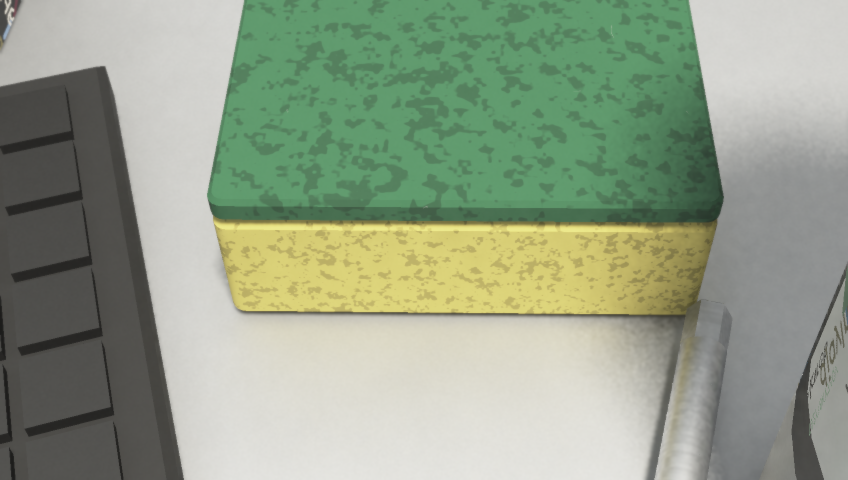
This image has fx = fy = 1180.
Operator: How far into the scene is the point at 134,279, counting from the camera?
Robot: 245 millimetres
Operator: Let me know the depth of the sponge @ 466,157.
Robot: 233 millimetres
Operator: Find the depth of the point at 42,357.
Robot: 229 millimetres
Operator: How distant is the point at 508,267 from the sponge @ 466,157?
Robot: 25 millimetres
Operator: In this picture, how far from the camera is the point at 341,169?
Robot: 231 millimetres
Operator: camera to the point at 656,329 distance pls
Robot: 251 millimetres
